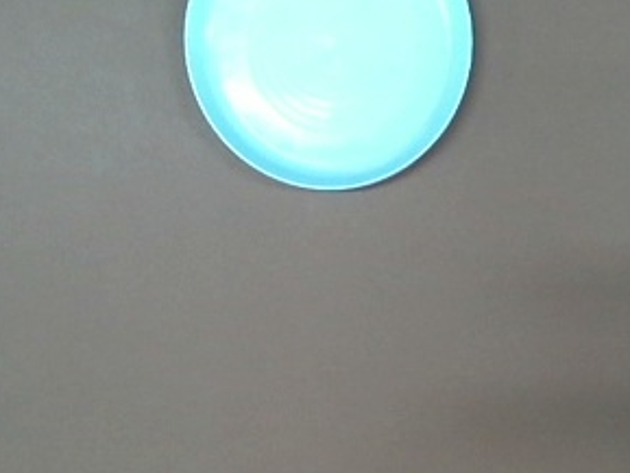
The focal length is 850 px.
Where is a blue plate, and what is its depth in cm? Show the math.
Pixel: (330, 27)
Edge pixels: (186, 39), (471, 39)
Span in pixels = 471 - 186 = 285 px
Actual span ≈ 18.5 cm
Distance = focal length · actual span / span in pixels = 850 · 18.5 / 285 = 55.2 cm
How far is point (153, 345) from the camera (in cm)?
60.0
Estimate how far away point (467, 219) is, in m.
0.583
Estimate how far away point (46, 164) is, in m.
0.577
